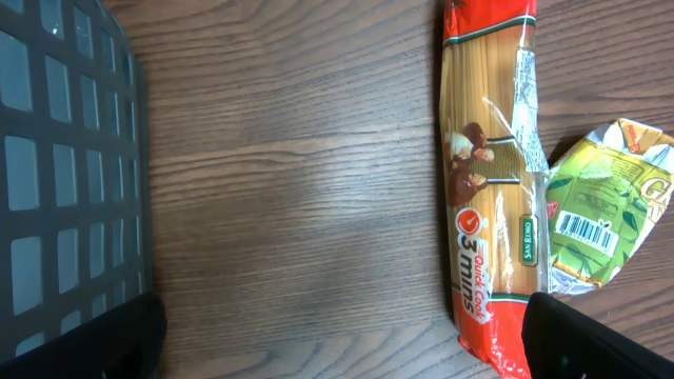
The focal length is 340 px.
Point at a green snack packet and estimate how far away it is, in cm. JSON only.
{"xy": [609, 185], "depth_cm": 23.6}
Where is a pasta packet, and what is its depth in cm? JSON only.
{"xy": [495, 157], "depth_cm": 22.3}
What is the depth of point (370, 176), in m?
0.27
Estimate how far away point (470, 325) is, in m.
0.23
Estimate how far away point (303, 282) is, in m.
0.27
